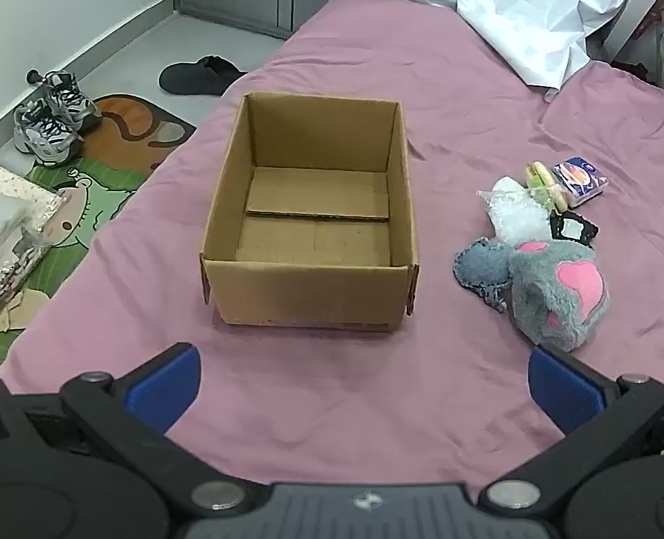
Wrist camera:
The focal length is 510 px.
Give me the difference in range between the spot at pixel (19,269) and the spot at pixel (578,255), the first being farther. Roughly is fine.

546 millimetres

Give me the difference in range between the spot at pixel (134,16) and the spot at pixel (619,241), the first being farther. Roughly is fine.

984 millimetres

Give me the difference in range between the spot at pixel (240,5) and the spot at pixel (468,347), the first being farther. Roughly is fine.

1102 millimetres

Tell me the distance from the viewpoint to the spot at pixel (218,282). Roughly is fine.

362 millimetres

